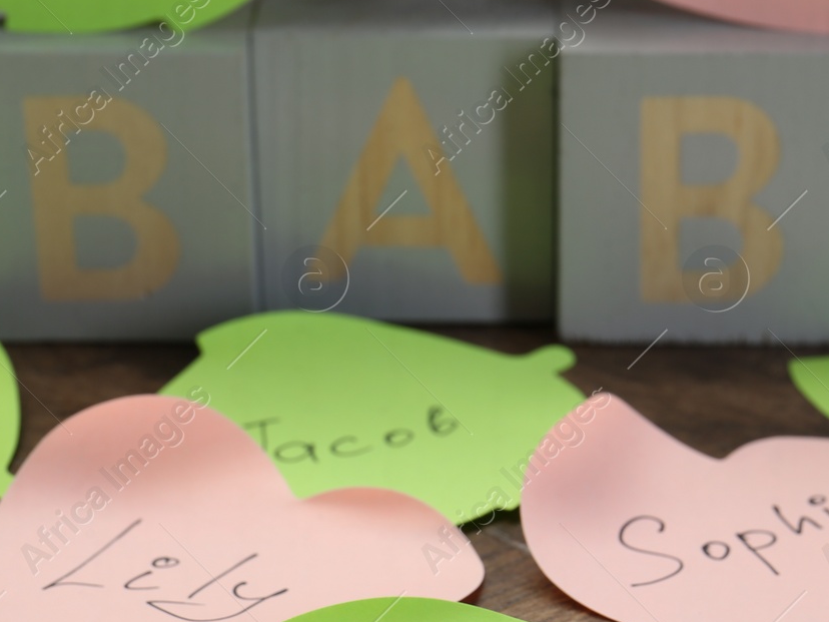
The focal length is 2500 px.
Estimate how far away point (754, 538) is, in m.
0.312
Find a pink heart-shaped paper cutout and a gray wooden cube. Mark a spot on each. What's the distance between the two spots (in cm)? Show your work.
Pink heart-shaped paper cutout: pixel (183, 549), depth ≈ 30.9 cm
Gray wooden cube: pixel (707, 182), depth ≈ 36.1 cm
Offset in the image plane ≈ 8.6 cm
Depth offset = 36.1 - 30.9 = 5.2 cm
Total distance = sqrt(offset in the image plane^2 + depth offset^2) = sqrt(8.6^2 + 5.2^2) = 10.0 cm
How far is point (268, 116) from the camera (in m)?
0.362
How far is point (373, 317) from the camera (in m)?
0.375
